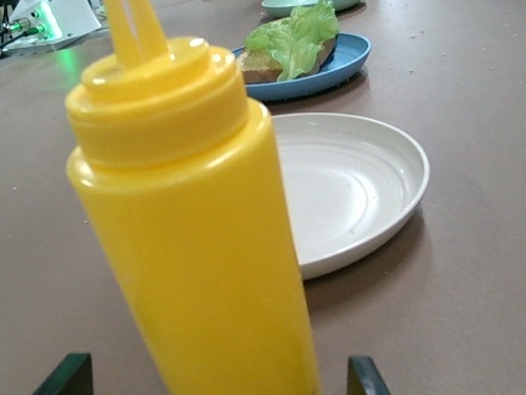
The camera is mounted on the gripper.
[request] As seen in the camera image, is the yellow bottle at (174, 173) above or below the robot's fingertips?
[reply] above
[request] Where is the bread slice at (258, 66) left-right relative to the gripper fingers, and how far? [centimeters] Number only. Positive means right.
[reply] 1.9
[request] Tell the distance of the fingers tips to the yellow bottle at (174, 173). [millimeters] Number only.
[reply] 97
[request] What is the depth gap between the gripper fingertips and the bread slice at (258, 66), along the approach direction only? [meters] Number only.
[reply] 0.402
